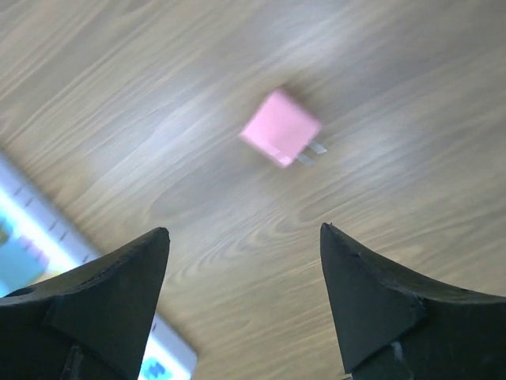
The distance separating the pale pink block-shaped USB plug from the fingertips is 10 cm.
